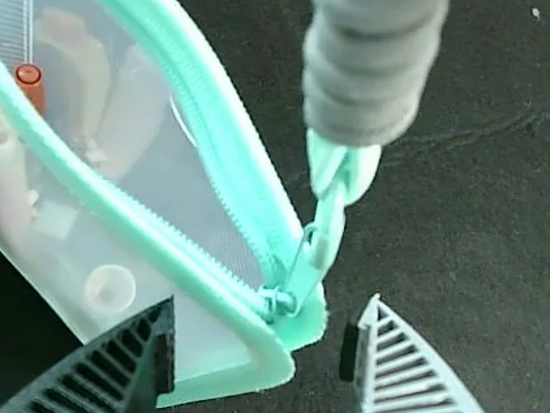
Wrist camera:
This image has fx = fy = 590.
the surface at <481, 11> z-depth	17.8 inches
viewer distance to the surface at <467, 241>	15.8 inches
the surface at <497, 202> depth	16.5 inches
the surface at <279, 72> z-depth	14.7 inches
